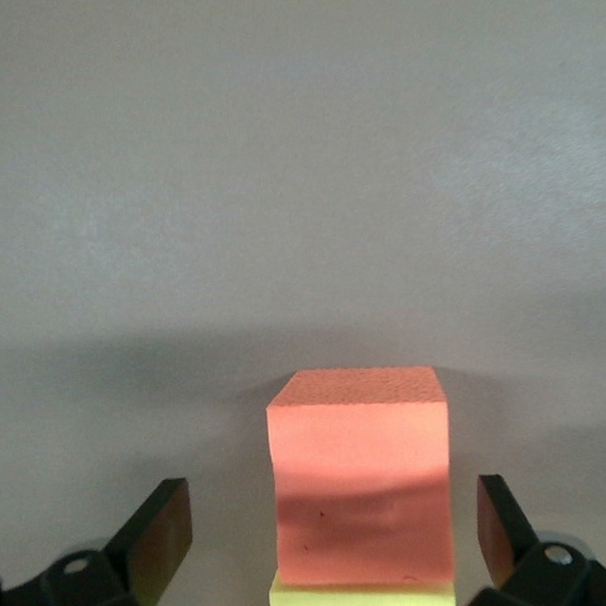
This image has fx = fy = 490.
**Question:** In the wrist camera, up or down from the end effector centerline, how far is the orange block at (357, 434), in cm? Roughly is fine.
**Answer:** 2 centimetres up

